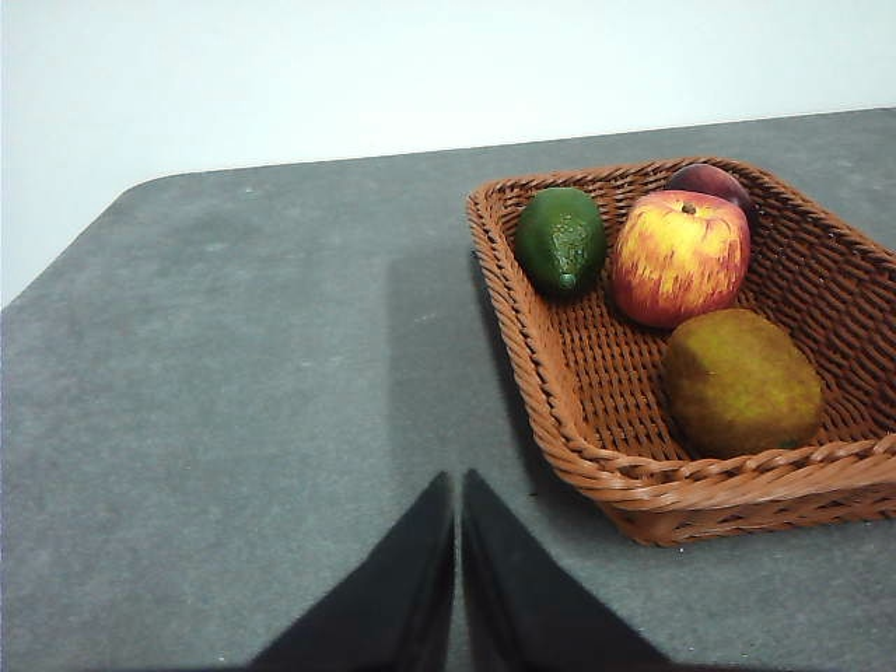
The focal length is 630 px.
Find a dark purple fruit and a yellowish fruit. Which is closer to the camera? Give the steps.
Dark purple fruit: at (710, 178), depth ~ 38.3 cm
Yellowish fruit: at (741, 382), depth ~ 24.7 cm
Depths: 24.7 < 38.3
Closer: yellowish fruit
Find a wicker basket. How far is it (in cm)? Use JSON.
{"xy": [699, 483], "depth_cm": 19.9}
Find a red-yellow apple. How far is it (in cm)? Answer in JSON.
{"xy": [679, 258], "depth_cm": 31.6}
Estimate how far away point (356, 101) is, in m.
0.674
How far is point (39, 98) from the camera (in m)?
0.635
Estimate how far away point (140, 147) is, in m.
0.674
